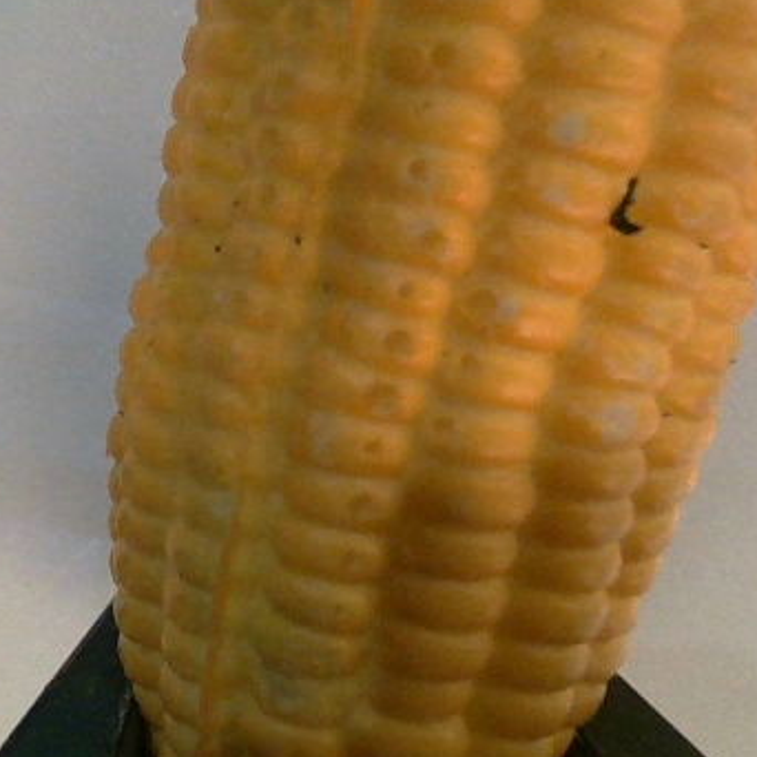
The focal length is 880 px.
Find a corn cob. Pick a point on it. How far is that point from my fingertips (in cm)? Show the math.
Where the fingertips would meet: pixel (317, 586), depth ≈ 10.0 cm
Corn cob: pixel (496, 96), depth ≈ 5.7 cm
Forward = object depth − fingertip depth = 5.7 − 10.0 = -4.3 cm
Right of the fingertips ≈ 0.8 cm
Down from the fingertips ≈ -4.1 cm
Straight-line distance = √(forward² + right² + down²) = √((-4.3)² + 0.8² + (-4.1)²) = 6.0 cm
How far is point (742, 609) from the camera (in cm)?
13.8
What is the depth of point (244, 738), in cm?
6.3
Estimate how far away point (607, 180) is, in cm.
5.7
